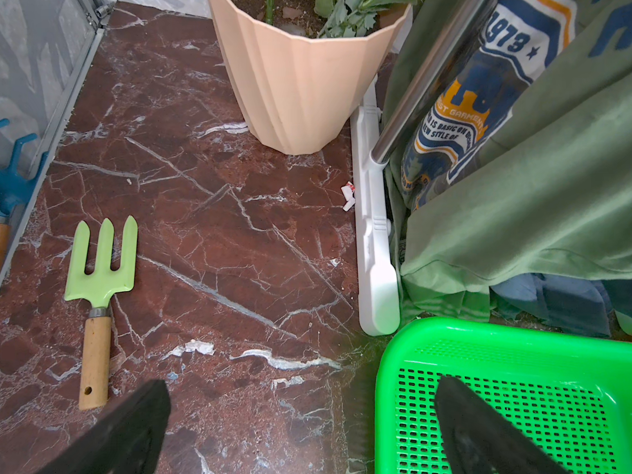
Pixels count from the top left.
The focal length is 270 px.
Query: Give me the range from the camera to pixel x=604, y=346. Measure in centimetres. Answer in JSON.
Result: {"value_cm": 27.7}
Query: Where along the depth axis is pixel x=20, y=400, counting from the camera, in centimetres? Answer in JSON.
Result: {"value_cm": 25.6}
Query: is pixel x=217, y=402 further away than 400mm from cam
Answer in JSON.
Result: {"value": false}
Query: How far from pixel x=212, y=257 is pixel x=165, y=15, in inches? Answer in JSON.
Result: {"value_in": 15.2}
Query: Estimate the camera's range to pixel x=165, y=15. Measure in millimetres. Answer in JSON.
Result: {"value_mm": 426}
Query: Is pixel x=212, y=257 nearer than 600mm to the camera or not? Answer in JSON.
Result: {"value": true}
